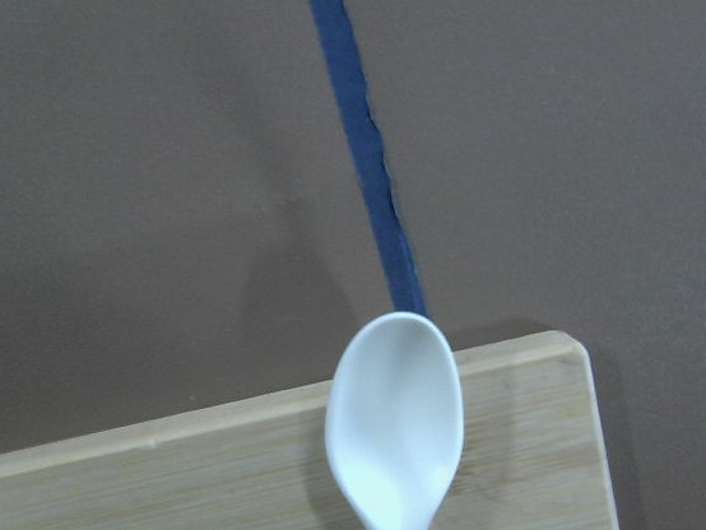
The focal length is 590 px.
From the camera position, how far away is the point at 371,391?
154 mm

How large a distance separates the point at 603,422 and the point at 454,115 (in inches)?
4.09

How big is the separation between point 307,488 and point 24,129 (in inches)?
5.08

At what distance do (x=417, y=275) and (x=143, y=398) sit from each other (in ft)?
0.295

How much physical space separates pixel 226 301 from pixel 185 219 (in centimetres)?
2.7

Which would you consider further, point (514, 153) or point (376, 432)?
point (514, 153)

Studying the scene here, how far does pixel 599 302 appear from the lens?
17.8 cm

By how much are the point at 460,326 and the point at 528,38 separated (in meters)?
0.085

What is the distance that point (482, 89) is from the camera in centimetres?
17.0

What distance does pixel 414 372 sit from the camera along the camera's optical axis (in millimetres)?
156

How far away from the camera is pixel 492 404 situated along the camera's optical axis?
0.162 meters

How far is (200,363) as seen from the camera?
178 millimetres

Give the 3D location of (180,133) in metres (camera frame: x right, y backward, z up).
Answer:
(-0.049, -0.170, 0.038)

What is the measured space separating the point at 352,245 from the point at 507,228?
4.6 cm

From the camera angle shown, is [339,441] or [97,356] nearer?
[339,441]

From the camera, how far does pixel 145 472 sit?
163 mm

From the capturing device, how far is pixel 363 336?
0.510 feet

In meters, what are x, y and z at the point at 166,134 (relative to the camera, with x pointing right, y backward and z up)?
(-0.053, -0.170, 0.037)

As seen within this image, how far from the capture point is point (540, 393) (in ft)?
0.532

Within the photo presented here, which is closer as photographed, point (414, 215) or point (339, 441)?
point (339, 441)

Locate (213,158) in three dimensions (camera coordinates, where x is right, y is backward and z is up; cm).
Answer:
(-4.0, -17.1, 3.1)
